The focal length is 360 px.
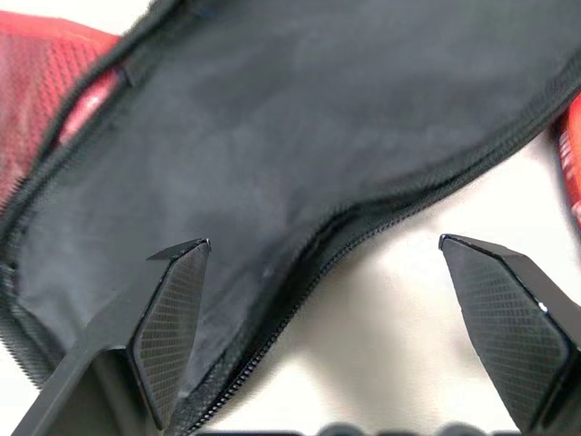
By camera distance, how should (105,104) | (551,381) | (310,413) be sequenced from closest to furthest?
(551,381)
(310,413)
(105,104)

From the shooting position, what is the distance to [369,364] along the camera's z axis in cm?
12.6

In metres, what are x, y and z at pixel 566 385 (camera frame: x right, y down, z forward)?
(0.047, 0.028, 0.059)

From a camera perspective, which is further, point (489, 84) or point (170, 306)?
point (489, 84)

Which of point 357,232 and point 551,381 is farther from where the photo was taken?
point 357,232

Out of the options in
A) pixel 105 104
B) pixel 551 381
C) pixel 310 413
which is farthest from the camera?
pixel 105 104

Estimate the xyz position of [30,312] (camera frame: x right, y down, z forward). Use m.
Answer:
(-0.113, 0.042, 0.156)

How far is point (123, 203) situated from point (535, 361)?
0.158m

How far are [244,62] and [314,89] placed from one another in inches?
1.47

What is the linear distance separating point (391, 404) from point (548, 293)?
0.073 m

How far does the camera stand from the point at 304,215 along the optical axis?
0.456ft

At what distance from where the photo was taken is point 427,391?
0.391ft

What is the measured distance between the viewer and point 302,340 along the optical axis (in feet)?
0.437

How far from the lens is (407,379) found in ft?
0.400

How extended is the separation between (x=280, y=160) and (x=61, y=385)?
114 millimetres

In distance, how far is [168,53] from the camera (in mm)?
174

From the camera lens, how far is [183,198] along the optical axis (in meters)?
0.154

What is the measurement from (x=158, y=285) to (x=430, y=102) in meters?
0.125

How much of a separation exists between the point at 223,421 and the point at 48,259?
10.7 centimetres

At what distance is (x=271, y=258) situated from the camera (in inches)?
5.35

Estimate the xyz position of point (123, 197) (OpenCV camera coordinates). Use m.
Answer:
(-0.074, -0.009, 0.164)

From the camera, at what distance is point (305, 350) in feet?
0.433

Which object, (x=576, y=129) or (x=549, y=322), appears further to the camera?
(x=576, y=129)
